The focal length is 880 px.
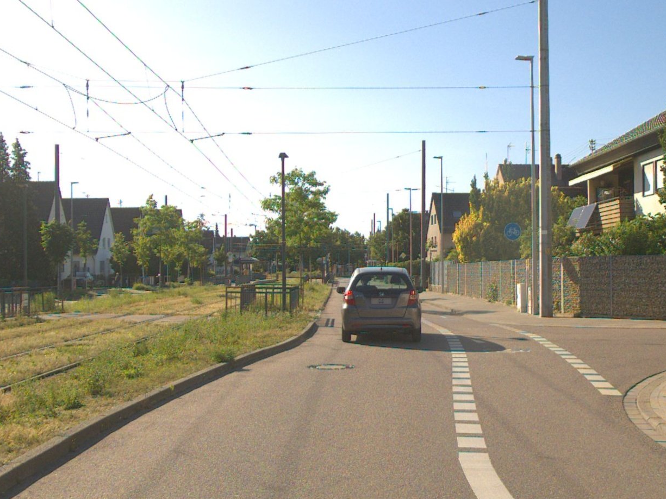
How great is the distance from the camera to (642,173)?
35066 mm

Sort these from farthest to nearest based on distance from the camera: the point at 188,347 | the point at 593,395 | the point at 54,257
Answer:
the point at 54,257, the point at 188,347, the point at 593,395

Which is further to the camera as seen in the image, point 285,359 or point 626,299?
point 626,299

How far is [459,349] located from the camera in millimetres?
16350

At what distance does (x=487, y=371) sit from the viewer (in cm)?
1297

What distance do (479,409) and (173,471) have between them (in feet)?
13.5

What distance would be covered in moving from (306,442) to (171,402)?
2.78m

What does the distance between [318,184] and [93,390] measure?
31.8m

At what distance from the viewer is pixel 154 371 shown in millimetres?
12352

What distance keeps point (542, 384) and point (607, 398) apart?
4.19 feet

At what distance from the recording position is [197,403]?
991 centimetres

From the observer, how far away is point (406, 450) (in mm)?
7425

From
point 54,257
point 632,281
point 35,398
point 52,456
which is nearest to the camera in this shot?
point 52,456

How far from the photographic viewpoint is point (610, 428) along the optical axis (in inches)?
335

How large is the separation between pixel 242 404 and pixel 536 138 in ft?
76.0

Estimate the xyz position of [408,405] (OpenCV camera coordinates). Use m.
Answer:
(0.85, 1.68, 9.86)

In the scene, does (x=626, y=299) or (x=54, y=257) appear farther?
(x=54, y=257)

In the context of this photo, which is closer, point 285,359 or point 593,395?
point 593,395

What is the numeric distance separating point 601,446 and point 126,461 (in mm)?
4085

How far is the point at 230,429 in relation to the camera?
837cm

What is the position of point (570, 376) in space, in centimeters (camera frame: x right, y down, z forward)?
(341, 173, 1245)

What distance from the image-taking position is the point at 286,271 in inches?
996

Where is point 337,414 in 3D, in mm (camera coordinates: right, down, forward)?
(45, 1668, 9275)
